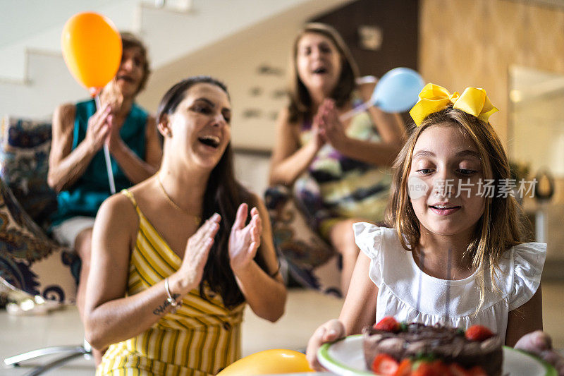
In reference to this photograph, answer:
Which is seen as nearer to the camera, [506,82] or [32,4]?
[32,4]

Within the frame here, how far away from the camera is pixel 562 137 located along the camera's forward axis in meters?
1.99

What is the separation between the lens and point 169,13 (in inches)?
92.4

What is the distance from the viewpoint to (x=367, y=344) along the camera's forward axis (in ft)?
1.71

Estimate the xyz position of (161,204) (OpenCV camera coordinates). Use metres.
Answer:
(-0.23, 0.03, 1.06)

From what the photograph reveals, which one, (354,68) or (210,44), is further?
(210,44)

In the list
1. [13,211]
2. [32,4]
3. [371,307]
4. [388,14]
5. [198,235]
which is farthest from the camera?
[388,14]

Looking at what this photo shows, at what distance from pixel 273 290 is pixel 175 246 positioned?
210 mm

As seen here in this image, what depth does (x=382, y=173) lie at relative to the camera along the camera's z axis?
159 cm

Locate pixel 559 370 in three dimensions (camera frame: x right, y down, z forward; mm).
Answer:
(253, 167, 500)

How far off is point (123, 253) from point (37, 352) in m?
1.05

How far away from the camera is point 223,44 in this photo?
2.71 meters

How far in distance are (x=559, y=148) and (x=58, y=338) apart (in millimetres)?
2157

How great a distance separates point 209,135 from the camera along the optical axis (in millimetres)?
1041

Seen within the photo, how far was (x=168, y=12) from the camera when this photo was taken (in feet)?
7.70

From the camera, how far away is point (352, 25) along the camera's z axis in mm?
3438

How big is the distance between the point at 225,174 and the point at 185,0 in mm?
1547

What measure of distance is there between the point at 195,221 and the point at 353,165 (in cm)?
85

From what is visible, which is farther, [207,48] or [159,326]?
[207,48]

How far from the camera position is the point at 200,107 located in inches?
41.1

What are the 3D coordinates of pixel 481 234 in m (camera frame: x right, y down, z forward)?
(0.26, 0.06, 0.71)

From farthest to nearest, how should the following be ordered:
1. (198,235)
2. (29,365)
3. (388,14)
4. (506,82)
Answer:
(388,14), (506,82), (29,365), (198,235)

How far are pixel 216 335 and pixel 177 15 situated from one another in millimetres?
1704
